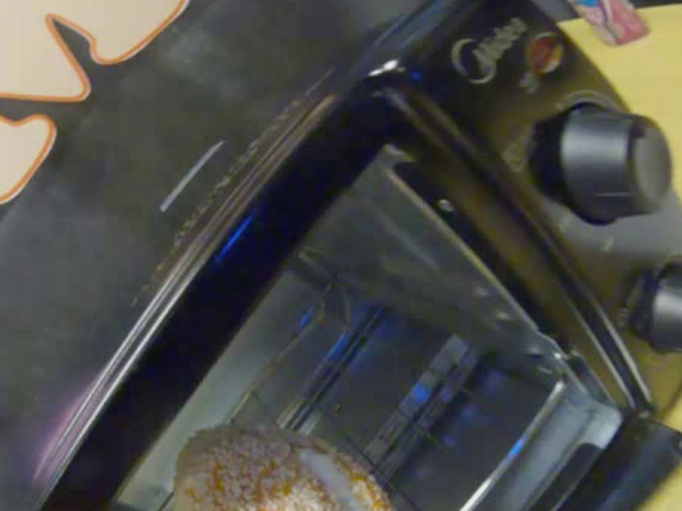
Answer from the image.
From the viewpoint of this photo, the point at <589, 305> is 142 millimeters away.
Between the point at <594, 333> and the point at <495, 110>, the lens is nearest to the point at <495, 110>.
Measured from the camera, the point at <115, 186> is 528 millimeters away.
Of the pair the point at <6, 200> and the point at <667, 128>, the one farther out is the point at <6, 200>.
